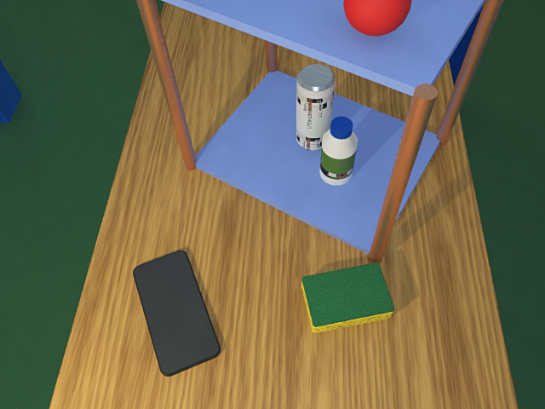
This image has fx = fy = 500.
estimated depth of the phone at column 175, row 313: 644 millimeters
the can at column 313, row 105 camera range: 694 millimeters
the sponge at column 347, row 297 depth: 626 millimeters
